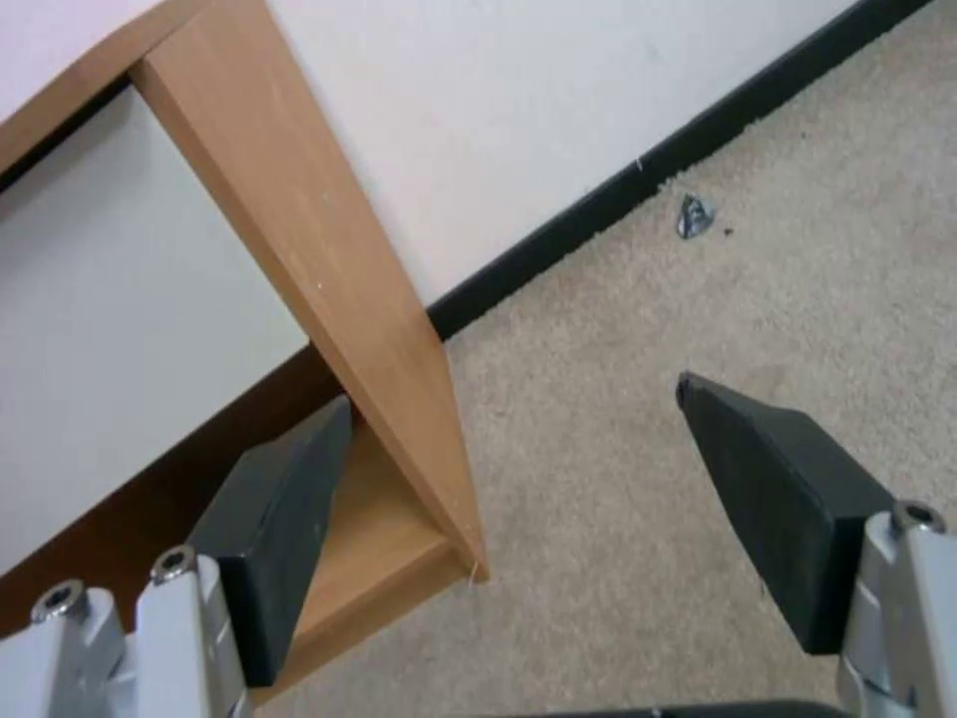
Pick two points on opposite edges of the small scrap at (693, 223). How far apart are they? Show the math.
Physical size ≈ 6.0 cm
Opposite edges: (689, 238), (702, 198)
Size in pixels = √((702 − 689)² + (238 − 198)²) = 42 px
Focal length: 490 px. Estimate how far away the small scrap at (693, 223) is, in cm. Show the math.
Distance from the camera = focal length × physical size ÷ size in pixels = 490 × 6.0 ÷ 42 = 70.0 cm
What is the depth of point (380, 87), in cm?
62.2
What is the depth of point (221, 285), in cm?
33.0
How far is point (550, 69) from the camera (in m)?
0.666
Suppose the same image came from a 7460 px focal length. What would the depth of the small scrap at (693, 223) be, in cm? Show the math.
Distance from the camera = focal length × physical size ÷ size in pixels = 7460 × 6.0 ÷ 42 = 1065.7 cm
